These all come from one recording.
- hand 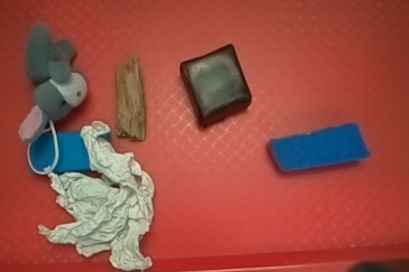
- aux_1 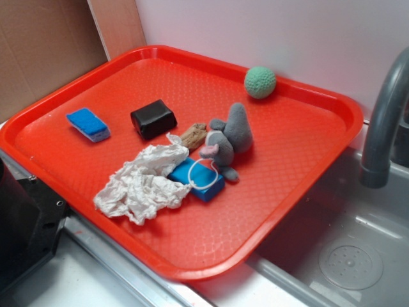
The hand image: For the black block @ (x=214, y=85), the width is 2 inches.
